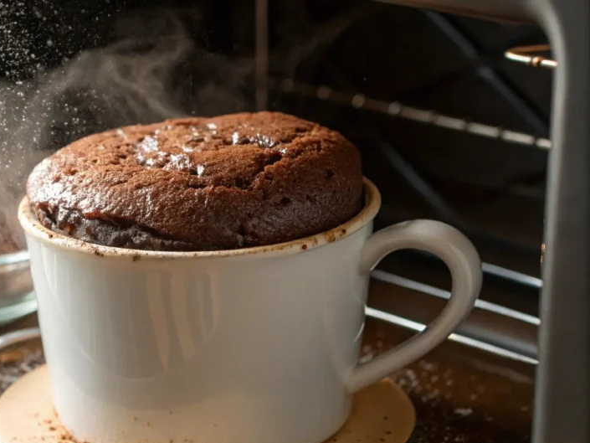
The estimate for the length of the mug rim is 10.0 cm.
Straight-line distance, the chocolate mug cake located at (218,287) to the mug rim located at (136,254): 2.4 cm.
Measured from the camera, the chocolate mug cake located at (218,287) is 41.4 cm away.
